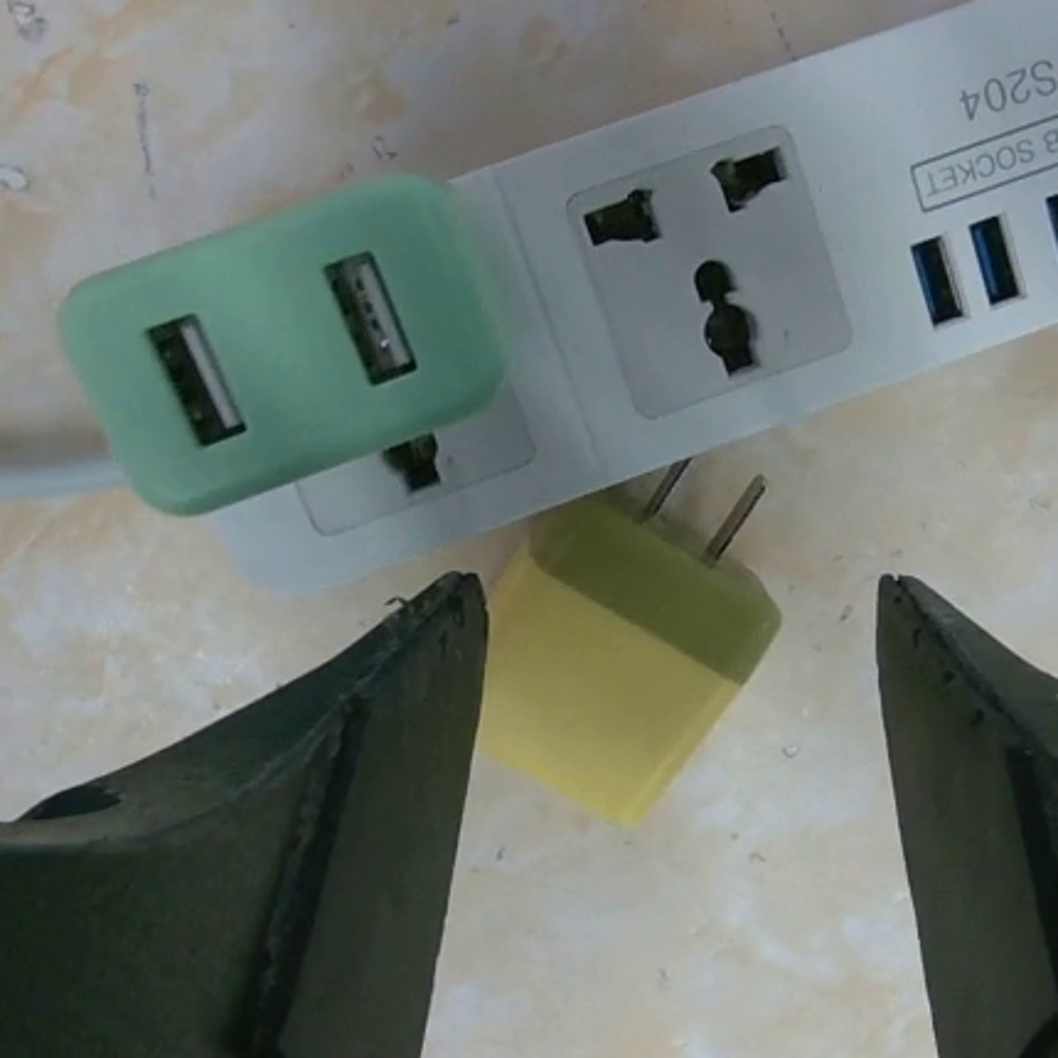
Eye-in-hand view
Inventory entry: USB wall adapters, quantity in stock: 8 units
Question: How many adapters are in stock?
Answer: There are 8 units in stock.

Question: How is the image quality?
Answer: The image is slightly soft, but the main objects are easy to make out.

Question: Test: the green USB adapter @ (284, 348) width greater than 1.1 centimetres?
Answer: Yes.

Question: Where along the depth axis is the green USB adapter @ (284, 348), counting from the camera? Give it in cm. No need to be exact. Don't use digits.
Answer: Ten centimetres.

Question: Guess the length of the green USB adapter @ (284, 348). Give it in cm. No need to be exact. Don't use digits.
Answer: Four centimetres.

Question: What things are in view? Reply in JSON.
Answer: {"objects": ["power strip", "green USB adapter", "yellow plug", "gripper jaws", "marbled surface"]}

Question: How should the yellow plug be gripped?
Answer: By its body, avoiding the metal prongs.

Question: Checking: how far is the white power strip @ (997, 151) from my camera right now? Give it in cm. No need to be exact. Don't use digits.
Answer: Fifteen centimetres.

